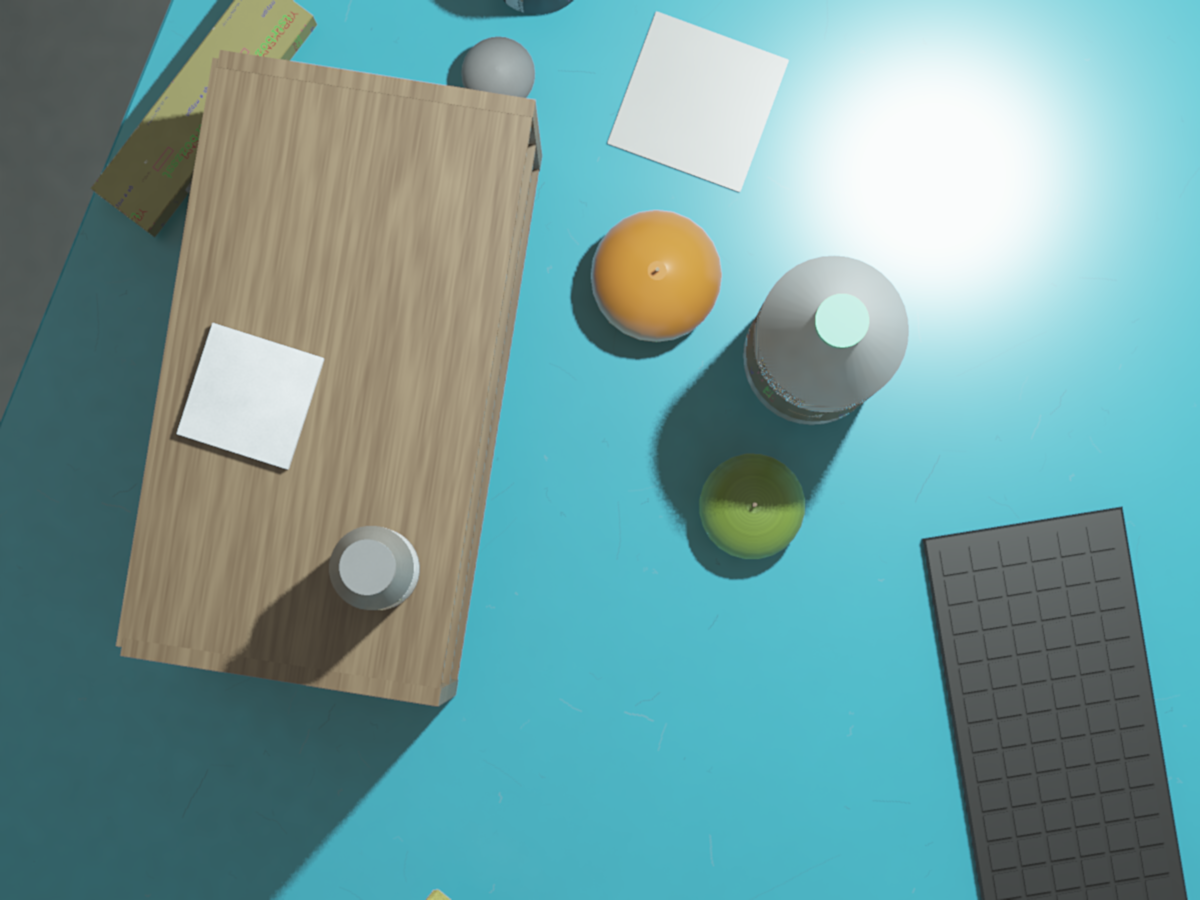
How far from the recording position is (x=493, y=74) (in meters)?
2.432

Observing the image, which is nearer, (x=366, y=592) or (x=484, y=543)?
(x=366, y=592)

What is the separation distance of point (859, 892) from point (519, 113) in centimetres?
58.2

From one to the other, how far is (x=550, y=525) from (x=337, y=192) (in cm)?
35.3

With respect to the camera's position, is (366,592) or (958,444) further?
(958,444)

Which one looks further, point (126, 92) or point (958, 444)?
point (126, 92)

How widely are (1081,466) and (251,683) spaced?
552mm

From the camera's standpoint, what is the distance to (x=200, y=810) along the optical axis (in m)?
2.460

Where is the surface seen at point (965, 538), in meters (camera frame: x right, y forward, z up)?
(0.234, 2.453, -0.057)

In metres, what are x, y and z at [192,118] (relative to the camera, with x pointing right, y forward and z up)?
(-0.259, 2.438, 0.211)

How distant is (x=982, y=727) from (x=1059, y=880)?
4.28 inches

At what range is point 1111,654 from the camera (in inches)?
96.34

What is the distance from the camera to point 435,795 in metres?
2.460

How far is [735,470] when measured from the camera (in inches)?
95.11

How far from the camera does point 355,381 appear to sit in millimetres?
2195

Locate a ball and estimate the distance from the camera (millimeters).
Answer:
[499, 67], 2432 millimeters

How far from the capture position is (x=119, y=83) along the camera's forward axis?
3281mm

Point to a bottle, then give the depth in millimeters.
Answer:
(825, 339), 2161 millimeters

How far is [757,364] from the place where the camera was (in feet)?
7.600
